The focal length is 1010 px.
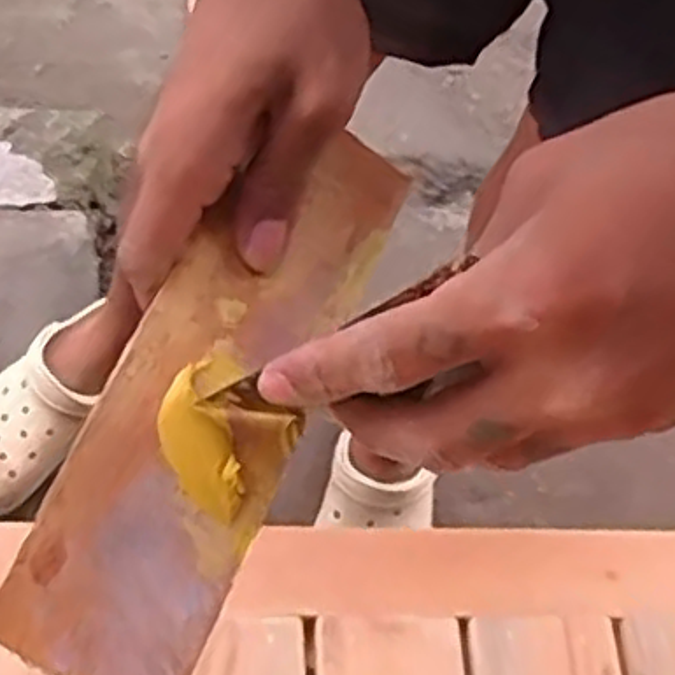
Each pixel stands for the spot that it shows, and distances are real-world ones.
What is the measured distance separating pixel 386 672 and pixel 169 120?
0.343 m

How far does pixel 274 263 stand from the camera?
12.85 inches

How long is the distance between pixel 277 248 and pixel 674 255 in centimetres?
13.5

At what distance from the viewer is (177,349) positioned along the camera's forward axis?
30.2 cm

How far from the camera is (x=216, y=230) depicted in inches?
12.51

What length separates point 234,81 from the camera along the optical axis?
11.51 inches

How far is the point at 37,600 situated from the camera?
263 millimetres

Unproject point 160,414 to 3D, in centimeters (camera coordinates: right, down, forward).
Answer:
(-5.3, 2.2, 29.4)

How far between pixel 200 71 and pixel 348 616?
33.3cm

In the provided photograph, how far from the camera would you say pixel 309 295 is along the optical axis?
33.4cm

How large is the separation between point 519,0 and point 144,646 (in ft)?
1.387

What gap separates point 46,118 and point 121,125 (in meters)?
0.176

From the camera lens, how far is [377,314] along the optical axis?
0.251 m

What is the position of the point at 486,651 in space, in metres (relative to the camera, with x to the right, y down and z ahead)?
(0.075, 0.162, 0.551)

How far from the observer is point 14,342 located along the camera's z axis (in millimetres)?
1027

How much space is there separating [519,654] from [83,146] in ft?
2.719

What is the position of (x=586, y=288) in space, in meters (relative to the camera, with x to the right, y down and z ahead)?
(0.053, -0.011, 0.225)

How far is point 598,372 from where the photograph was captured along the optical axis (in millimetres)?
231
